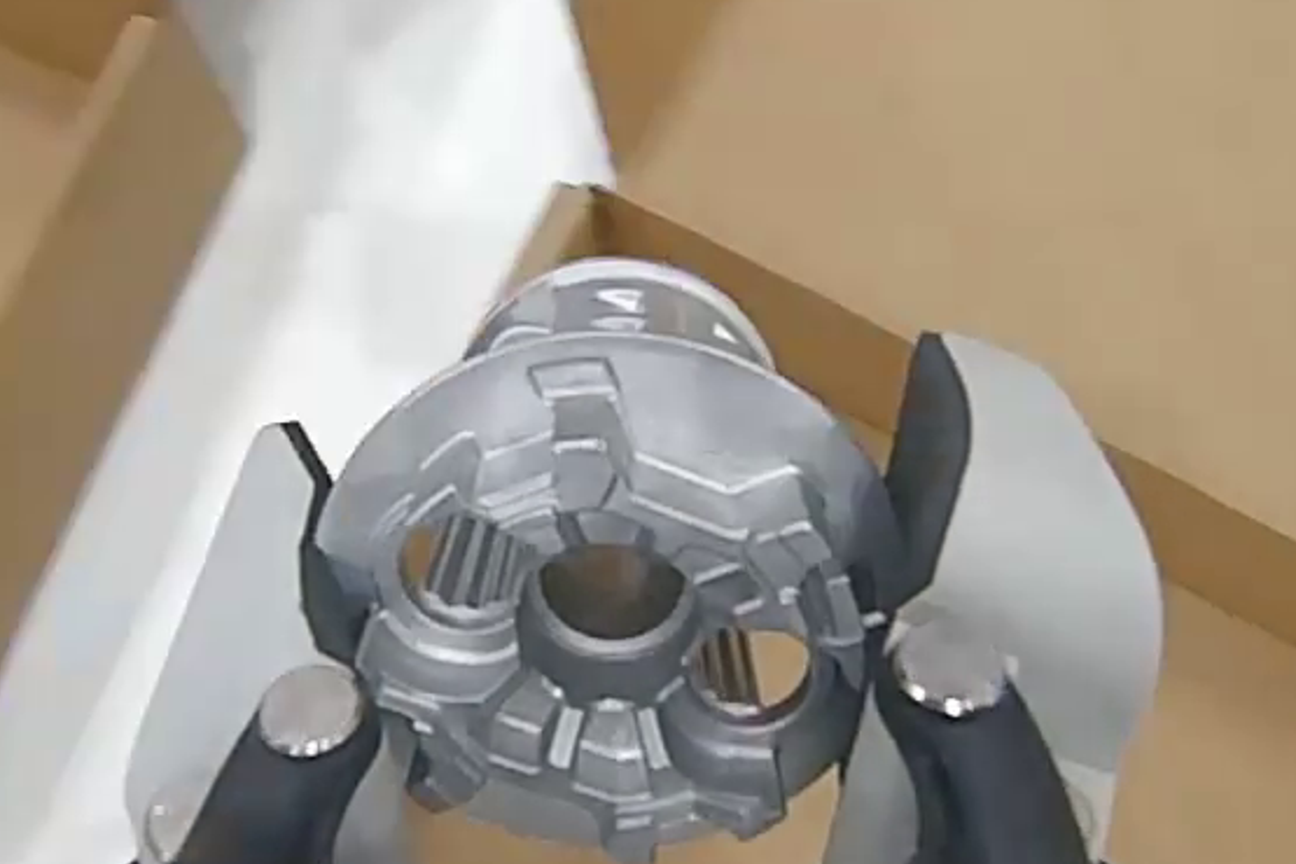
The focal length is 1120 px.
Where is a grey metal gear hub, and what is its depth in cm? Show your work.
Pixel: (570, 542)
Opposite edges: (424, 385), (797, 788)
Size in pixels = sqrt((797 - 424)**2 + (788 - 385)**2) = 549 px
Physical size ~ 5.6 cm
Distance from the camera = focal length * physical size / size in pixels = 1120 * 5.6 / 549 = 11.4 cm
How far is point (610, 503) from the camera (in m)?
0.105
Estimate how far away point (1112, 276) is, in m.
0.233
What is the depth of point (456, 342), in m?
0.293
